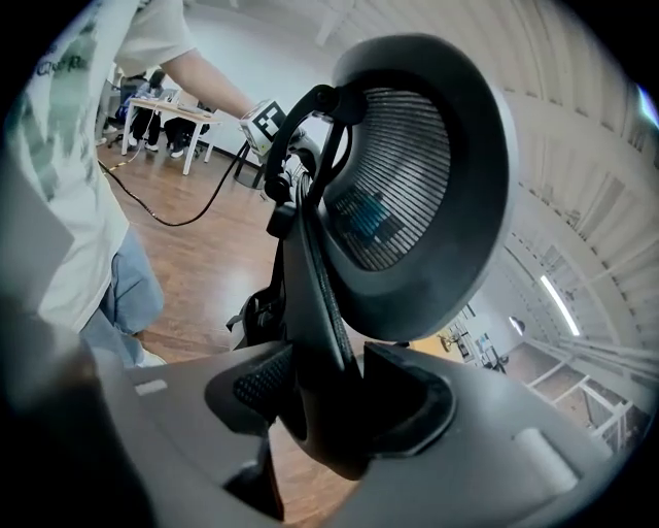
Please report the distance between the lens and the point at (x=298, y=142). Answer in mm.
About 260 millimetres.
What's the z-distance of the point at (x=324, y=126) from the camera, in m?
About 2.566 metres.
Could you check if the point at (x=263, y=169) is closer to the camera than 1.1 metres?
No.
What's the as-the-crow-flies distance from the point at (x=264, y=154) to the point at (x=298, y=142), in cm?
About 7.4 centimetres.
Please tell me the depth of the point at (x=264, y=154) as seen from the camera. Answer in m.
About 0.236 metres.
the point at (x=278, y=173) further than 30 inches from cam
No.
